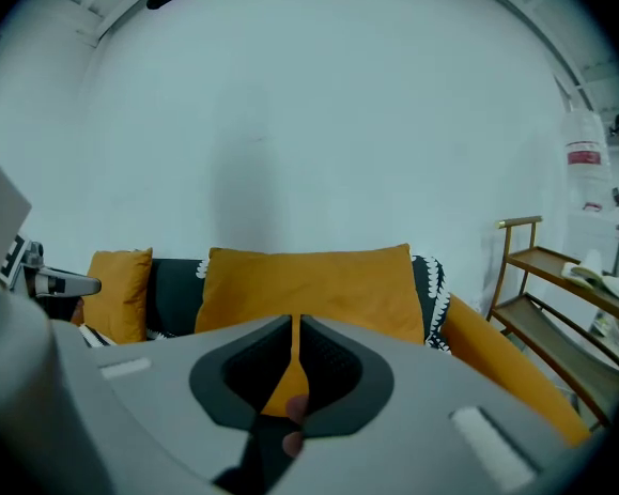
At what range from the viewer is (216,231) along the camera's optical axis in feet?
1.576

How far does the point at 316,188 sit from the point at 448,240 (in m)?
0.463

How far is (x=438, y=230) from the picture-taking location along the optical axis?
0.444m

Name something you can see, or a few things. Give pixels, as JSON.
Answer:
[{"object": "large orange cushion", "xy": [308, 285]}, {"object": "wooden shelf rack", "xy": [555, 281]}, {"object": "small orange cushion", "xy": [119, 290]}]

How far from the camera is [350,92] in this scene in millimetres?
346

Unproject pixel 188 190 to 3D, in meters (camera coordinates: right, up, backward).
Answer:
(-0.409, 0.189, -0.447)

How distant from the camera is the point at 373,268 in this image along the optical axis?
1.100ft

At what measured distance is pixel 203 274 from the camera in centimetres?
46.6

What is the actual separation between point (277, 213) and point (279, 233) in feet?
0.198

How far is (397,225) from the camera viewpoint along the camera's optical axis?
0.447 m

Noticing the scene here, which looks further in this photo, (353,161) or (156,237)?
(156,237)

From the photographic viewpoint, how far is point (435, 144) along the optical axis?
371 mm

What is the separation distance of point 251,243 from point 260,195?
0.494 feet

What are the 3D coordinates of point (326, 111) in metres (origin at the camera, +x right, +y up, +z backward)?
(0.053, 0.378, -0.368)

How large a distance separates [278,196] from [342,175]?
0.189 meters

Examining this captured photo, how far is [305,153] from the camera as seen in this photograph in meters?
0.405

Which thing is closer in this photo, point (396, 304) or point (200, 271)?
point (396, 304)

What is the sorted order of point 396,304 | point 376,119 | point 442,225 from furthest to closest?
point 442,225 > point 376,119 > point 396,304
